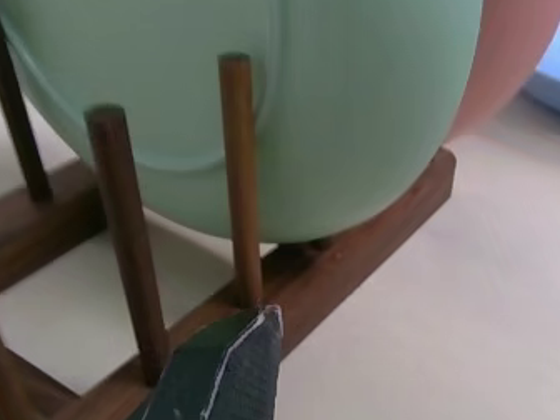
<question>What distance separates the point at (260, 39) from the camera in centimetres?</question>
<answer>15.8 centimeters</answer>
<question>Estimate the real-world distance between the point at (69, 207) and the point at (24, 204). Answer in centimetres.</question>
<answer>1.6 centimeters</answer>
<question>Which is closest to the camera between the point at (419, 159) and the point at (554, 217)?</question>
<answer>The point at (419, 159)</answer>
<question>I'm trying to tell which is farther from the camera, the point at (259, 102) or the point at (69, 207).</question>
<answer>The point at (69, 207)</answer>
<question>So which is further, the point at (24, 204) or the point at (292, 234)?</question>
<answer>The point at (24, 204)</answer>
